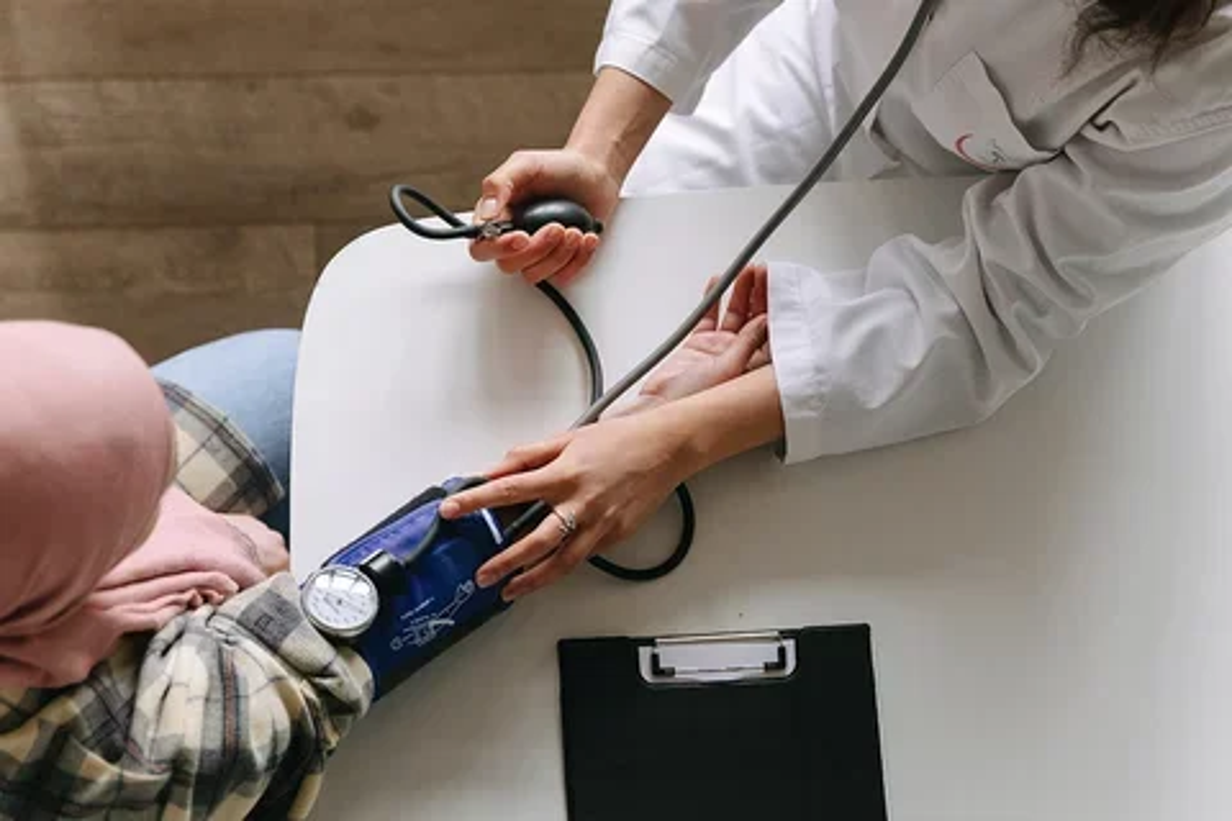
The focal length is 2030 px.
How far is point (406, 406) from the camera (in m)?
1.424
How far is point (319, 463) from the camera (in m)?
1.410
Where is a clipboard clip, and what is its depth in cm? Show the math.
Pixel: (717, 658)
Edge pixels: (640, 663), (794, 655)
Size in pixels = sqrt((794 - 640)^2 + (663 - 655)^2) = 154 px
Physical size ≈ 10.5 cm
Depth = focal length * physical size / size in pixels = 2030 * 10.5 / 154 = 138.4 cm
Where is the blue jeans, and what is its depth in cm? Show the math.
Pixel: (247, 396)
Edge pixels: (222, 339), (288, 542)
Size in pixels = sqrt((288 - 222)^2 + (542 - 339)^2) = 213 px
Physical size ≈ 17.0 cm
Depth = focal length * physical size / size in pixels = 2030 * 17.0 / 213 = 162.0 cm
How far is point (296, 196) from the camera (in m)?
2.175
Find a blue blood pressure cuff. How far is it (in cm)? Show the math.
Pixel: (424, 583)
Edge pixels: (381, 696), (458, 481)
Size in pixels = sqrt((458 - 381)^2 + (696 - 481)^2) = 228 px
Physical size ≈ 15.1 cm
Depth = focal length * physical size / size in pixels = 2030 * 15.1 / 228 = 134.4 cm
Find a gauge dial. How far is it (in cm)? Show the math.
Pixel: (340, 601)
Edge pixels: (304, 586), (376, 617)
Size in pixels = sqrt((376 - 304)^2 + (617 - 586)^2) = 78 px
Physical size ≈ 5.1 cm
Depth = focal length * physical size / size in pixels = 2030 * 5.1 / 78 = 132.7 cm
